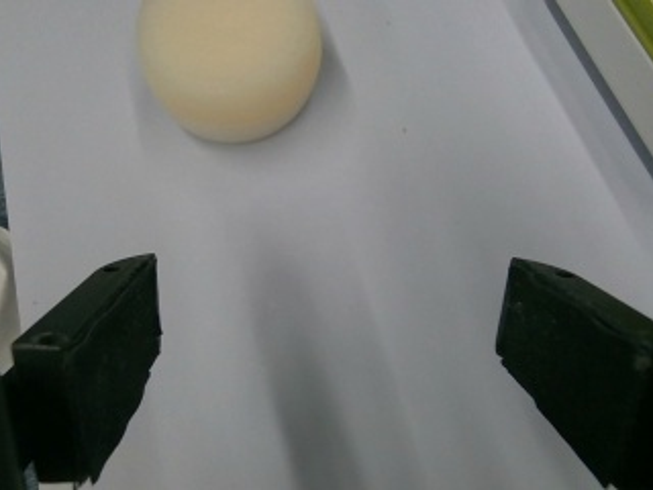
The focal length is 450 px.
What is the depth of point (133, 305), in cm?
8.0
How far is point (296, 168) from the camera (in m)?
0.172
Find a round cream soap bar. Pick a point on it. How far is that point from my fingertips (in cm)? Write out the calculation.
Where the fingertips would meet: pixel (320, 270), depth ≈ 11.2 cm
Round cream soap bar: pixel (229, 64), depth ≈ 14.3 cm
Ahead = object depth - fingertip depth = 14.3 - 11.2 = 3.1 cm
Right of the fingertips ≈ -2.7 cm
Down from the fingertips ≈ -6.5 cm
Total distance = √(ahead² + right² + down²) = √(3.1² + (-2.7)² + (-6.5)²) = 7.7 cm
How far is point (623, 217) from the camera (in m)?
0.157
